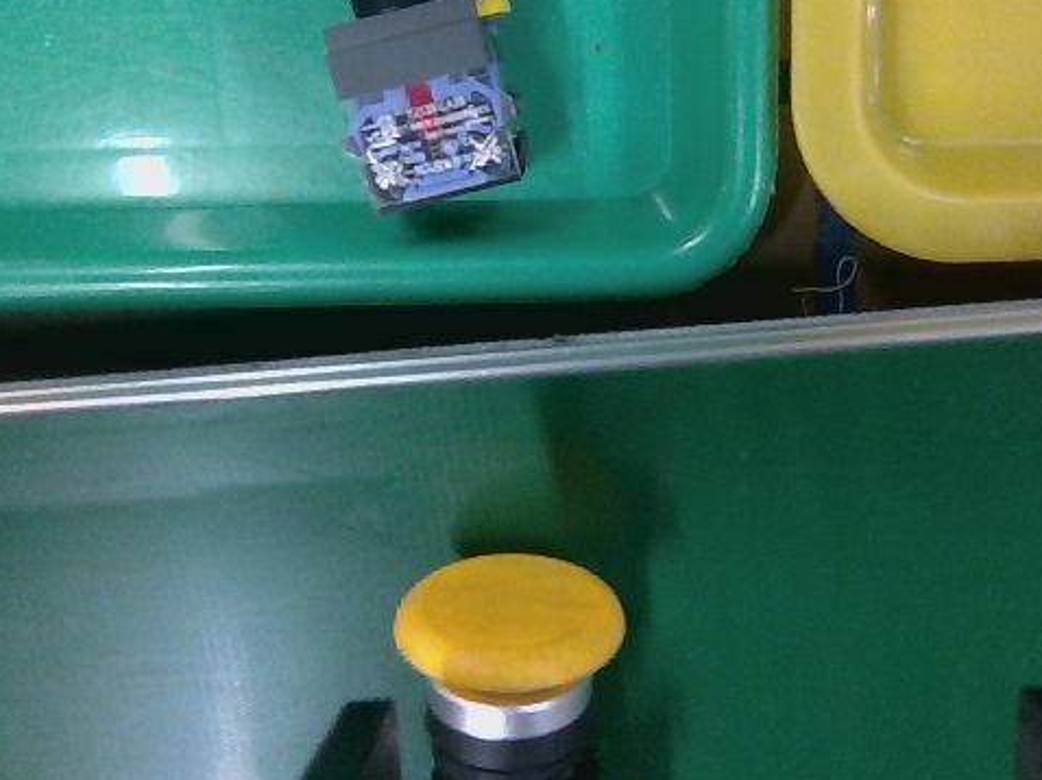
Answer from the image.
How wide is the yellow button at (502, 628) where the fingers would close on it? Don't use digits. Answer: four centimetres
Please report the distance between the lens and the yellow button at (502, 628). Don't use digits. Answer: seventeen centimetres
